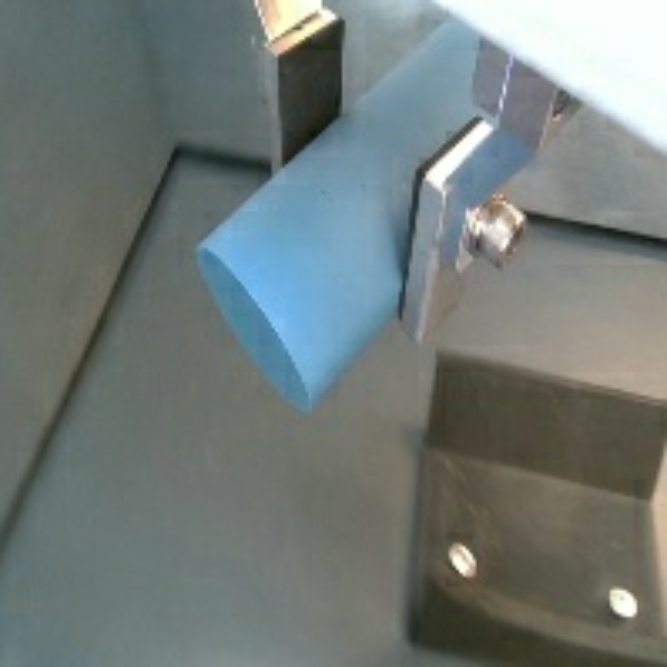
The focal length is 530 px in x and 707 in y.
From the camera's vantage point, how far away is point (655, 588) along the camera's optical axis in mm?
253

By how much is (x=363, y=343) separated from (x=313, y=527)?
0.150 m

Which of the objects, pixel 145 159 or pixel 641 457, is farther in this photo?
pixel 145 159

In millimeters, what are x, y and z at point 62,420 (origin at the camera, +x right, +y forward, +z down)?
(-156, 297, 38)

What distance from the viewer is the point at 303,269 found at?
0.131m

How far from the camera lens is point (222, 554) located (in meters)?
0.265

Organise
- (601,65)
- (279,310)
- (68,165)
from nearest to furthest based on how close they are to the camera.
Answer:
(601,65), (279,310), (68,165)

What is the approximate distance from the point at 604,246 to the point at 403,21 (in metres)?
0.180

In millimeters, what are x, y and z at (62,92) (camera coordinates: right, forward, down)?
(-170, 327, -114)

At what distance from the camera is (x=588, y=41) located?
0.212 feet

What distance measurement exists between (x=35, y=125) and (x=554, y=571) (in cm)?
34.3

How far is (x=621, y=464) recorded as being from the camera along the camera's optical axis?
0.271 meters

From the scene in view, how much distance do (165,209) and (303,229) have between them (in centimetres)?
26.9

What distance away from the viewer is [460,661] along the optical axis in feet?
0.798

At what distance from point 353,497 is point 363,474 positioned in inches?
0.46

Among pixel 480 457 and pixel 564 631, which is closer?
pixel 564 631

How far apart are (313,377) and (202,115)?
0.981ft

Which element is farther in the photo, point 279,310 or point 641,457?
point 641,457

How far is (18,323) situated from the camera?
28.4 centimetres

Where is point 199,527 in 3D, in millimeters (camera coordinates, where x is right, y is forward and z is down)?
(-70, 271, 76)

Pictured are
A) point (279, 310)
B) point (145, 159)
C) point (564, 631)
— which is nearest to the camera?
point (279, 310)

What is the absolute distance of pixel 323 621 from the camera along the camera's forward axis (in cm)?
25.1

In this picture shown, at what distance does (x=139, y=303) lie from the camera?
13.22 inches
